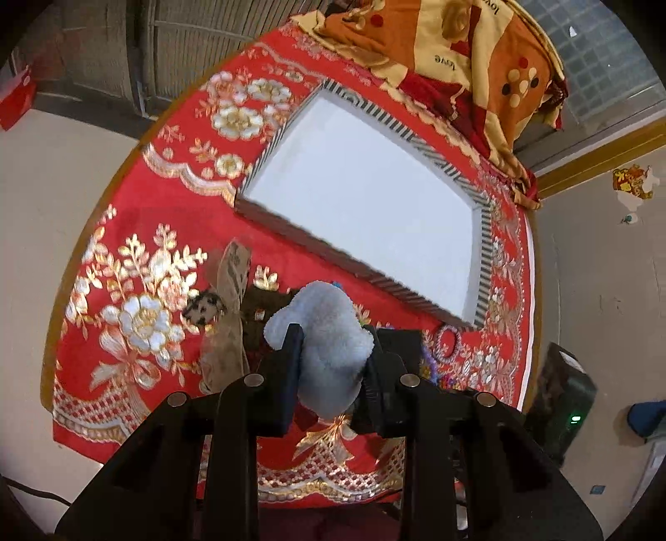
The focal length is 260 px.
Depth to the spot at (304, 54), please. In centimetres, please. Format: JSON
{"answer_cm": 32.2}

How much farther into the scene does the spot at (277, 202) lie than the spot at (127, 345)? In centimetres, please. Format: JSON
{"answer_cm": 8.3}

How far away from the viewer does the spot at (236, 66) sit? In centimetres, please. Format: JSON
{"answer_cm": 24.8}

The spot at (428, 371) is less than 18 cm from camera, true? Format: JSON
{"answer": false}

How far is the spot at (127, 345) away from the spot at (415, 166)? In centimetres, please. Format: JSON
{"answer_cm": 42.1}

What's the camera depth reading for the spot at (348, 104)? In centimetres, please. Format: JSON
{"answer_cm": 30.6}

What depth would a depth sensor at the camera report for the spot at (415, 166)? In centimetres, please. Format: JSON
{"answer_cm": 35.1}

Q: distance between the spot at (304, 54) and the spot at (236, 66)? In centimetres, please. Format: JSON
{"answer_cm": 14.6}

